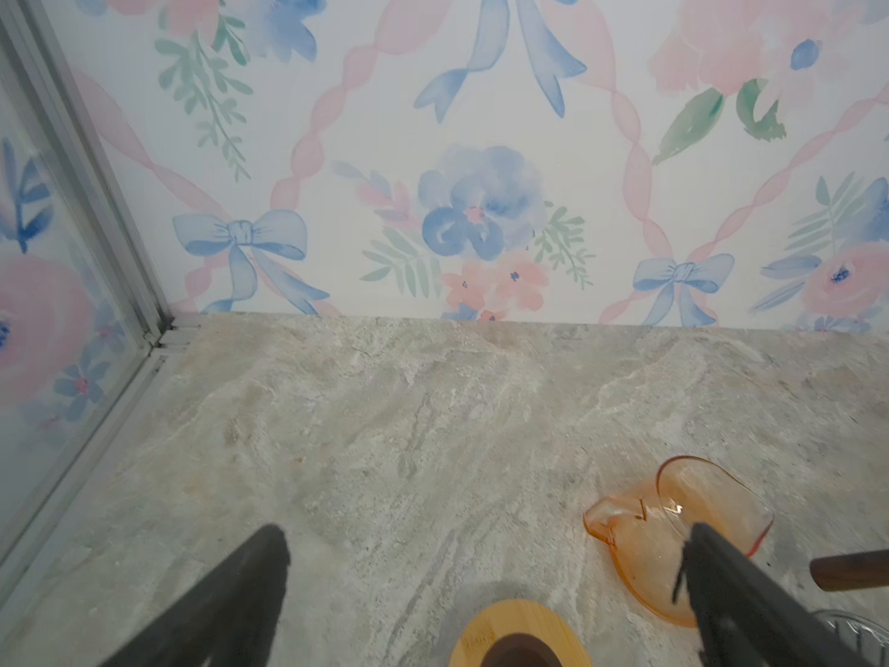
Input: Should the hand be moved left or right to match up with the brown handle seen at column 871, row 569?
Output: Right
Input: how far do I still have to push forward to be even with the brown handle seen at column 871, row 569
Output: About 4.9 inches
Input: up/down in my cam frame to face the brown handle seen at column 871, row 569
Output: Down
